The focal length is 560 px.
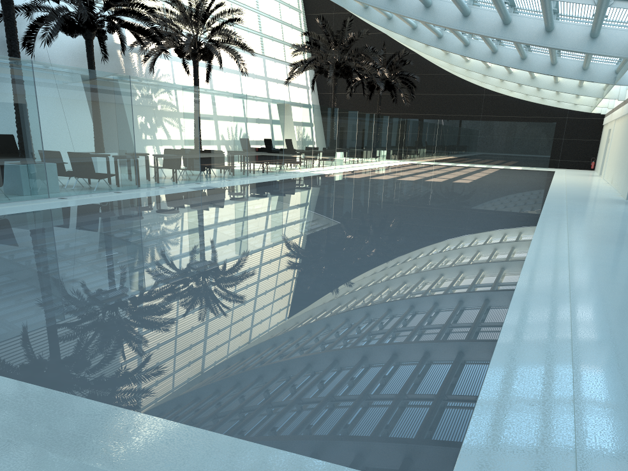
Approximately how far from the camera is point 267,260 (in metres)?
7.18

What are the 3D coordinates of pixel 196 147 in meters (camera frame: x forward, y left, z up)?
(17.05, 3.44, 2.52)

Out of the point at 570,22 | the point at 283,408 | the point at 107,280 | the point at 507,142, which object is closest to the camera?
the point at 283,408

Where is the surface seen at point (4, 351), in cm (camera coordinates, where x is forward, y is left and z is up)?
(389, 221, -82)

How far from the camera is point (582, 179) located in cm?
2655

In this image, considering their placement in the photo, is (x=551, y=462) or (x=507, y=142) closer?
(x=551, y=462)

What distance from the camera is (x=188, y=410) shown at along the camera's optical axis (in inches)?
123

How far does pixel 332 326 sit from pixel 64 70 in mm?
10364

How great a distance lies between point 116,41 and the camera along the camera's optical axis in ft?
77.8

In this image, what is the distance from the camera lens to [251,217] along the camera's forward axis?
35.8ft

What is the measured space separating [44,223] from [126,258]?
126 inches

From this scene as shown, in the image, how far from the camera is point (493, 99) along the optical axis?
37692 mm

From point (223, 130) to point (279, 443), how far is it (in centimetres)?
1638

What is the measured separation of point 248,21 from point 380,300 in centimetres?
3138

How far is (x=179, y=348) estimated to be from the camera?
4073mm

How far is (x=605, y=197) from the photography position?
17.5 m

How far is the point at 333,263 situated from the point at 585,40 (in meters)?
9.64

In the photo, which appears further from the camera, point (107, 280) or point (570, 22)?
point (570, 22)

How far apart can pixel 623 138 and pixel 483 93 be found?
1676 centimetres

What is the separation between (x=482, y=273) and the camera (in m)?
6.91

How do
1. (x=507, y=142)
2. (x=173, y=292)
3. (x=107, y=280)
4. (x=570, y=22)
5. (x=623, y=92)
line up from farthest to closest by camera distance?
(x=507, y=142), (x=623, y=92), (x=570, y=22), (x=107, y=280), (x=173, y=292)

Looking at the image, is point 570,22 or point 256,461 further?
point 570,22

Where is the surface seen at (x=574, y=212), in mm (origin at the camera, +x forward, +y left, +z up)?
(13357, -6088, 522)
